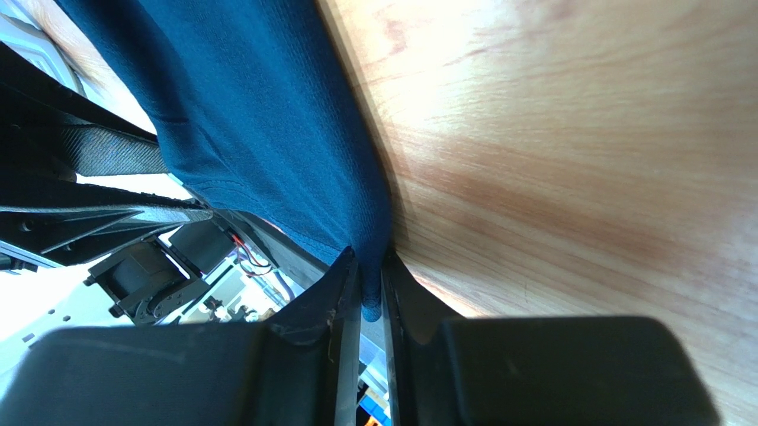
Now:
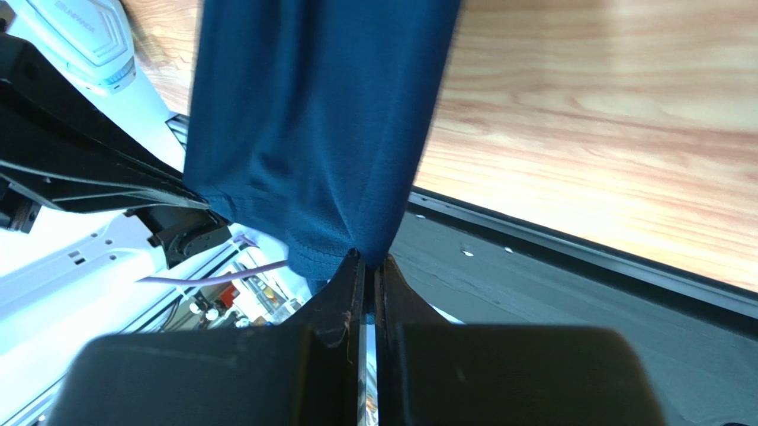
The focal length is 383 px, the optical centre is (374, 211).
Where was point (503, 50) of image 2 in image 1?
[450, 249]
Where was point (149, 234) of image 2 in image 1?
[111, 303]
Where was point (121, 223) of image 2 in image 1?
[81, 294]
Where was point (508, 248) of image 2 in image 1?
hidden
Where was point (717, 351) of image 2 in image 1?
out of view
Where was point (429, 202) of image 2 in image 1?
hidden
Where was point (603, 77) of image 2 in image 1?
hidden
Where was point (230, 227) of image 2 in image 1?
[205, 280]
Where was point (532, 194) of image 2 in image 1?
hidden
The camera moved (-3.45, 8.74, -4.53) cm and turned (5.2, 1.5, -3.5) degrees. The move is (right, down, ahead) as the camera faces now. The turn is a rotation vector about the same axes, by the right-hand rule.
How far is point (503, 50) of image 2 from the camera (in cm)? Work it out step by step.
Match in image 1: (450, 249)
Lens distortion: small
With the camera's turn undone = (450, 249) rotated by (-5.2, -1.5, 3.5) degrees = (437, 289)
Shift in y = 289 - 50 = 239 px
Pixels from centre = 289 - 211 = 78 px
Depth = (focal length * move down - pixels from centre * move ahead) / shift = (383 * 8.74 - 78 * (-4.53)) / 239 = (3347.42 - (-353.34)) / 239 = 3700.76 / 239 = 15.5 cm
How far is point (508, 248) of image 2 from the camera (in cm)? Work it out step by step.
Match in image 1: hidden, so can't triangulate
Depth by eye ~ 23.3 cm
